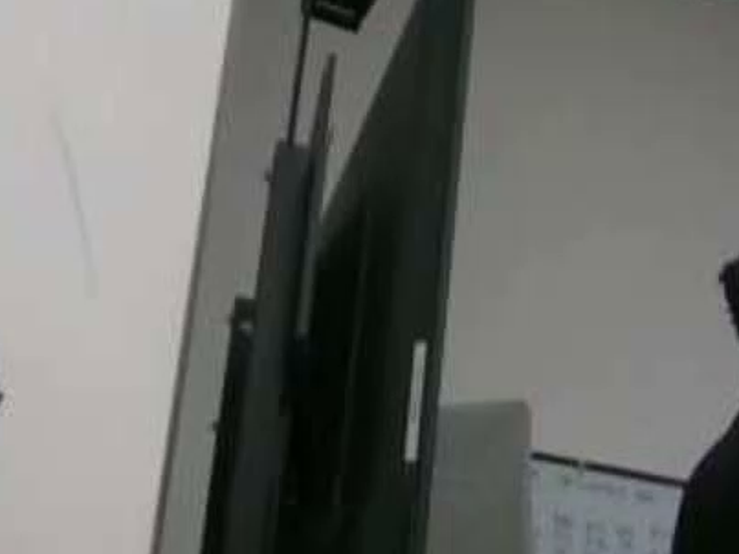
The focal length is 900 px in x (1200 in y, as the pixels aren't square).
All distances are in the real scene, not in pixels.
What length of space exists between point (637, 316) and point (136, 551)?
6.635ft

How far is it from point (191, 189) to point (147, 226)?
0.046m

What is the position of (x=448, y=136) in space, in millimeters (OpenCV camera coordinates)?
(67, -91, 780)

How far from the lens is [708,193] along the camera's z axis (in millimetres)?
2641

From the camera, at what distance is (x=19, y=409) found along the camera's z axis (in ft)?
2.350

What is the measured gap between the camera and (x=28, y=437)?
0.716 meters

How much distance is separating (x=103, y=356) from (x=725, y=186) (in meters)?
2.294

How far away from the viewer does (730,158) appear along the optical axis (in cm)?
267.8

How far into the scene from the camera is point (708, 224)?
8.606 feet

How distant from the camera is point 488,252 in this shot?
2446 mm

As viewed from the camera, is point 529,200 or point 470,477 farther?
point 529,200

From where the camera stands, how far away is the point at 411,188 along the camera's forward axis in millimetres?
812

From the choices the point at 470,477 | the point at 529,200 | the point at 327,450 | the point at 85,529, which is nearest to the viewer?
the point at 85,529

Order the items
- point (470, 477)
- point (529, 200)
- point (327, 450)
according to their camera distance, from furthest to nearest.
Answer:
point (529, 200)
point (470, 477)
point (327, 450)

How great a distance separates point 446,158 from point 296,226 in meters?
0.193

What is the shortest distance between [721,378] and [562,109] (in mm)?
712

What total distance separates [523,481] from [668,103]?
1.543m

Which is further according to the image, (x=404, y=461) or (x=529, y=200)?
(x=529, y=200)

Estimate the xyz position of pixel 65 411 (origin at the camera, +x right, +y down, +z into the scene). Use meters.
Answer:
(-0.254, 0.085, 0.727)

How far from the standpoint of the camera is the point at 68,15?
77.0cm

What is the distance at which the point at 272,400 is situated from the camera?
2.859ft

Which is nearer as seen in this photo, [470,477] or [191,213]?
[191,213]

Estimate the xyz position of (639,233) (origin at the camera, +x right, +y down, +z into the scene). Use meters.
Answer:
(0.741, -0.092, 2.560)
